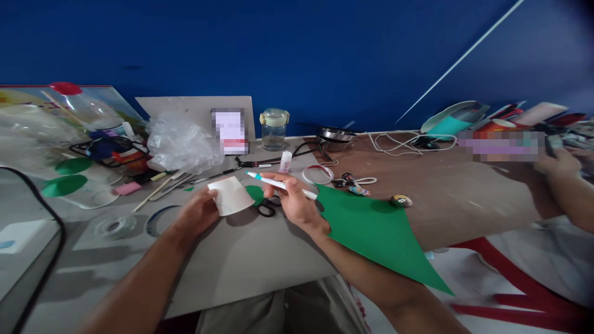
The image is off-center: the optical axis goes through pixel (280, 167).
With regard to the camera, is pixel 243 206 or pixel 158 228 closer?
pixel 243 206

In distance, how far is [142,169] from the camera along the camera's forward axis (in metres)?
0.373

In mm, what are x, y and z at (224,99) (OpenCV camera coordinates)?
(-142, -229, 374)

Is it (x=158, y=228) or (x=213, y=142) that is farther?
(x=213, y=142)

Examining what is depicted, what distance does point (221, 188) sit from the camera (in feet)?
0.826

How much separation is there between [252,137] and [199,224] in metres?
0.379

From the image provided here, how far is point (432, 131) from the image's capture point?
0.640 metres

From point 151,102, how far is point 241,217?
40.8cm

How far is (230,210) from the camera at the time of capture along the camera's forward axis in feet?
0.811

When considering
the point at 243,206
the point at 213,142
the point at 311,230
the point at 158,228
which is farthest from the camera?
the point at 213,142

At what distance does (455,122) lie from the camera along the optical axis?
0.579m

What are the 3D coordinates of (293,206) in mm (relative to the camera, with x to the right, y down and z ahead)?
(18, 74, 206)

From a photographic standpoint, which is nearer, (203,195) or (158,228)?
(203,195)

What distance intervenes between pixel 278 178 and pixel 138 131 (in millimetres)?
446

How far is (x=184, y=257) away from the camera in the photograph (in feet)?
0.792

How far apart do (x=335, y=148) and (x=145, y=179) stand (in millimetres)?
561

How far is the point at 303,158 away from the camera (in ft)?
1.545

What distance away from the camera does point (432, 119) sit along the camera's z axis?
0.607 m

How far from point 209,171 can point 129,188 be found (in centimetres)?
17.3

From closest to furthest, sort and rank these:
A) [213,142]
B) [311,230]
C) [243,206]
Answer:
[311,230], [243,206], [213,142]

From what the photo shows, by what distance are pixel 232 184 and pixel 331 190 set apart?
24.8cm

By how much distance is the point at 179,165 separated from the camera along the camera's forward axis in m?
0.329

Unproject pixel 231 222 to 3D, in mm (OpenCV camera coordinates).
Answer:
(-102, 154, 311)
